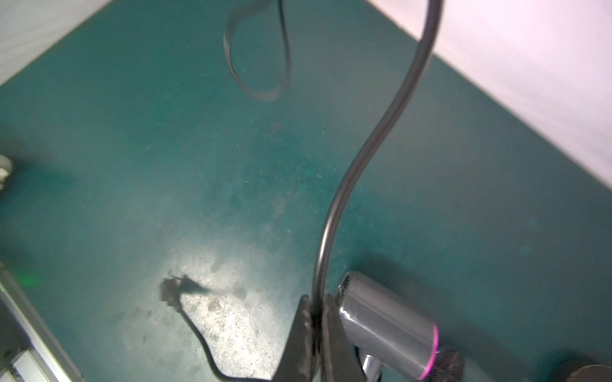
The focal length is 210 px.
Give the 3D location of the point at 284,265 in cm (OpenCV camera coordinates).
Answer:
(-4.3, 11.0, 32.1)

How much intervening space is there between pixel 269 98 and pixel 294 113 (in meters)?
0.052

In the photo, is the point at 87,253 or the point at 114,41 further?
the point at 114,41

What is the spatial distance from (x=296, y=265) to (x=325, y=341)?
0.261 meters

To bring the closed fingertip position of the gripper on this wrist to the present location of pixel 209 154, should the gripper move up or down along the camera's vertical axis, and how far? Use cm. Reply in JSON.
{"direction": "up", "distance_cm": 10.0}

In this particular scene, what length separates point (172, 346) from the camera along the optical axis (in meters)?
0.298

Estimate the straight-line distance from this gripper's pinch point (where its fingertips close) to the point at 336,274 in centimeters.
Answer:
23.7

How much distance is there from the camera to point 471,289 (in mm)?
317

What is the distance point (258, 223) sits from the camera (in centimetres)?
33.3

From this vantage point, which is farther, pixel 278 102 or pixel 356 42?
pixel 356 42

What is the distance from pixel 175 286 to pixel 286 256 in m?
0.166

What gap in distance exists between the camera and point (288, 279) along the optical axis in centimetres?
31.6

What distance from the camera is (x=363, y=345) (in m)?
0.256

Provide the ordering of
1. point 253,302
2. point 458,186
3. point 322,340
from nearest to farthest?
point 322,340 → point 253,302 → point 458,186

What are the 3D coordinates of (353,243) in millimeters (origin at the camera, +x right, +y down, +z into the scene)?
(62, 82, 328)

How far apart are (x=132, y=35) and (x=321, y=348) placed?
1.895ft

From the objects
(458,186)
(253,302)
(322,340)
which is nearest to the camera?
(322,340)

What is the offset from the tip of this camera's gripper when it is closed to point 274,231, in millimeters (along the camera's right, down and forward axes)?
(-60, 15, 236)

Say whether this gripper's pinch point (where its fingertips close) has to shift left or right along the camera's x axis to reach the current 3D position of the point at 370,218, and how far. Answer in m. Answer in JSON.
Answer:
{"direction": "right", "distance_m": 0.090}

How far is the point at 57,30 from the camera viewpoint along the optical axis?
407 millimetres

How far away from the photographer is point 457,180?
35.2 centimetres

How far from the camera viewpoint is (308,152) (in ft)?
1.177

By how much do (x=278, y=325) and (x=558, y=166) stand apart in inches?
20.13

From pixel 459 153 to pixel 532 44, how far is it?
0.178m

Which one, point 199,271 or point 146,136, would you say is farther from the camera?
point 146,136

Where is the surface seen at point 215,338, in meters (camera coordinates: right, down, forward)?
(-0.136, 0.199, 0.299)

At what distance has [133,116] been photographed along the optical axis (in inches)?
14.66
